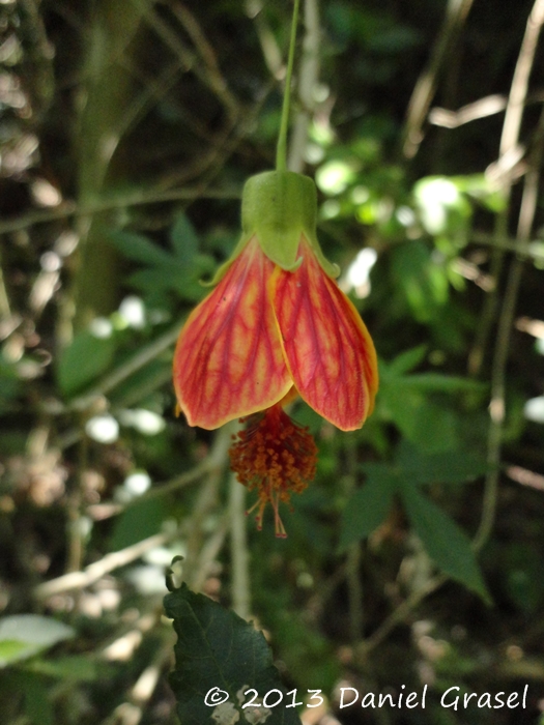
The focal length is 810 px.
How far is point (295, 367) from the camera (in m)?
0.110
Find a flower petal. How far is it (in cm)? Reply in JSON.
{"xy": [232, 347], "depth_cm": 11.3}
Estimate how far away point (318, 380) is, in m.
0.110
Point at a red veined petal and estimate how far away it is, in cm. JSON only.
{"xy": [324, 343], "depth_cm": 11.2}
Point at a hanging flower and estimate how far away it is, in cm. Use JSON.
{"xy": [277, 342], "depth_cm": 11.3}
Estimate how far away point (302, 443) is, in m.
0.126
